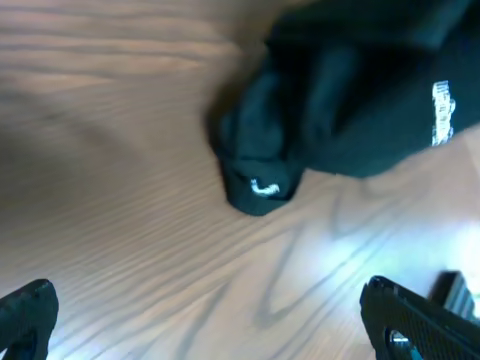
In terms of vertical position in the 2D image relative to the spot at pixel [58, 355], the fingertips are further up.
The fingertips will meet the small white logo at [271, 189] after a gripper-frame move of 5.3 cm right, 5.8 cm down and 17.8 cm forward.
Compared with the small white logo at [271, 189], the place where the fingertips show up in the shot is lower.
